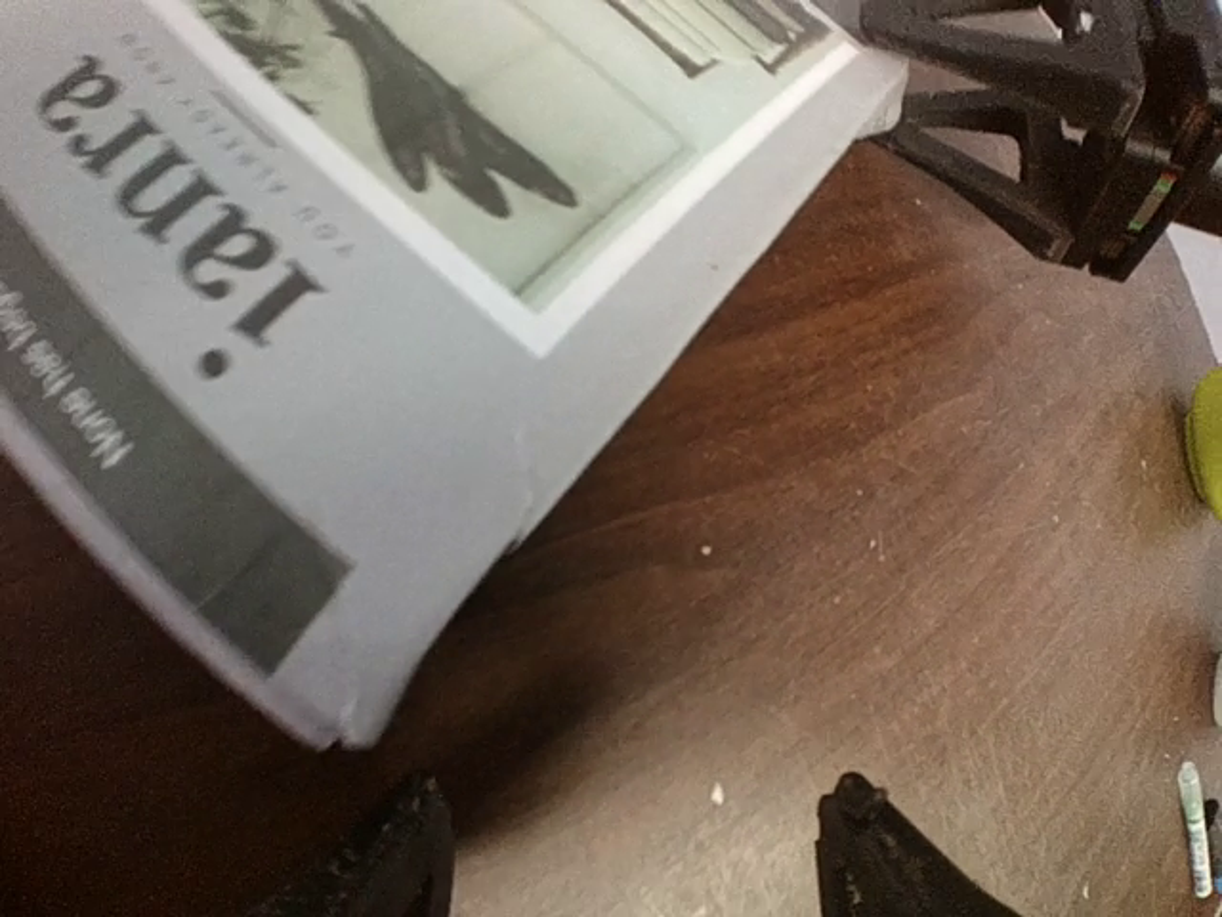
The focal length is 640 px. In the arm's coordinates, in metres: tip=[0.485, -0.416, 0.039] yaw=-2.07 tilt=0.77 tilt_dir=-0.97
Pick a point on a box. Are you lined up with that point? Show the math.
Box: at (382, 287)
Spot straight below the gripper: (583, 781)
Gap right in the image ~ -0.045 m
Gap up in the image ~ 0.091 m
Image right, in the arm's axes = (cos(yaw), sin(yaw)) = (cos(-2.07), sin(-2.07)) = (-0.479, -0.878)
Image up, in the arm's axes = (-sin(yaw), cos(yaw)) = (0.878, -0.479)
Move = gap right * image right + gap up * image up = -0.045 * (-0.479, -0.878) + 0.091 * (0.878, -0.479) = (0.101, -0.004) m
Goal = tip + move = (0.485, -0.416) + (0.101, -0.004) = (0.586, -0.420) m
Distance to move = sqrt(0.101**2 + (-0.004)**2) = 0.101 m
Lined up (within 0.02 m)? 0.101 >= 0.02, so no
